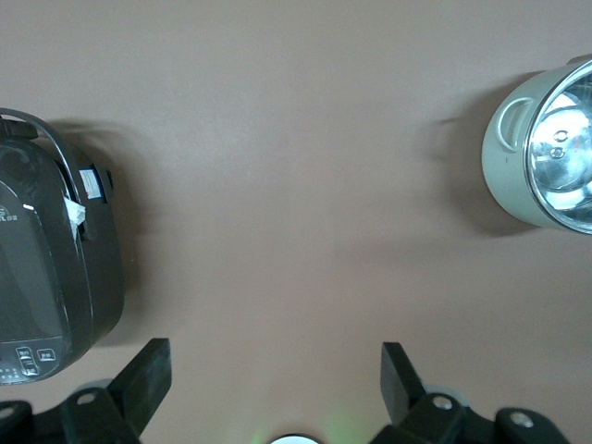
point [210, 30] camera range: 58 cm
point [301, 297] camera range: 65 cm
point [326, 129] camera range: 60 cm
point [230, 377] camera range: 69 cm
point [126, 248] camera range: 64 cm
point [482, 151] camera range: 58 cm
